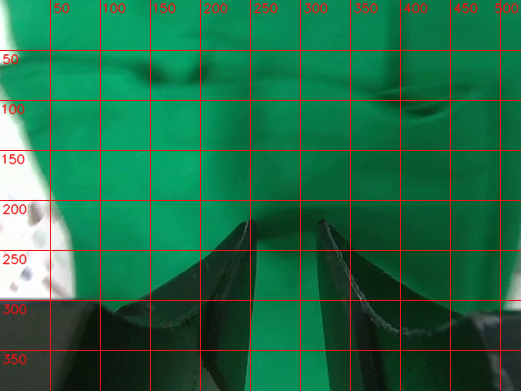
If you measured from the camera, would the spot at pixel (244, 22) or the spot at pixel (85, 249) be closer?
the spot at pixel (244, 22)
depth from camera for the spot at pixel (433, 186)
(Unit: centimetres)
12.4 centimetres
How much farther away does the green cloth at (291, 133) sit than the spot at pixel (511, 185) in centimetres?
2.4 centimetres
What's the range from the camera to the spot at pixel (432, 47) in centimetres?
11.3 centimetres
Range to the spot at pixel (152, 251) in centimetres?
20.2 centimetres
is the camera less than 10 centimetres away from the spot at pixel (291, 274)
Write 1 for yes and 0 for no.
0
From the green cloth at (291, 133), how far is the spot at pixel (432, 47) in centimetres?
5.1 centimetres
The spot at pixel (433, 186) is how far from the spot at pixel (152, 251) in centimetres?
13.2 centimetres
